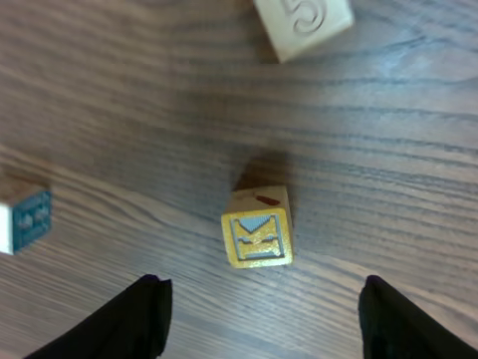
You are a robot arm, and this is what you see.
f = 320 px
Query: Which way, left or right in the camera view, would the yellow cube near 256,217 need to slide to close the horizontal gap with the blue-edged cube near 1,209?
Result: Left.
Query: If the photo is flipped horizontally, on which side of the yellow cube near 256,217 would the blue-edged cube near 1,209 appear: left or right?
Result: Right.
